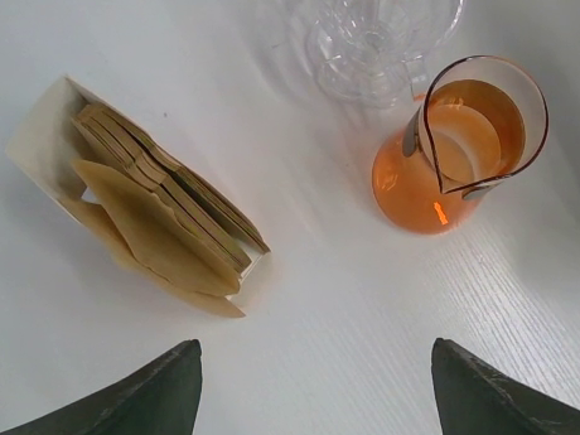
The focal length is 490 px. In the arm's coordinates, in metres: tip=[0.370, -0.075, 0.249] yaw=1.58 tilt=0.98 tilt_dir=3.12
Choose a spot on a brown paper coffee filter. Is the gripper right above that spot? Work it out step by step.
Brown paper coffee filter: pixel (148, 225)
Going straight down, the gripper lands at: (306, 344)
Gap right in the picture ≈ -0.096 m
Gap up in the picture ≈ 0.073 m
Picture right, in the arm's axes = (cos(yaw), sin(yaw)) = (cos(1.58), sin(1.58)) = (-0.009, 1.000)
Picture up, in the arm's axes = (-sin(yaw), cos(yaw)) = (-1.000, -0.009)
Move = gap right * picture right + gap up * picture up = -0.096 * (-0.009, 1.000) + 0.073 * (-1.000, -0.009) = (-0.072, -0.097) m
New position = tip + move = (0.370, -0.075) + (-0.072, -0.097) = (0.298, -0.172) m
Distance to move = sqrt((-0.072)^2 + (-0.097)^2) = 0.121 m
Lined up (within 0.02 m)? 0.121 >= 0.02, so no
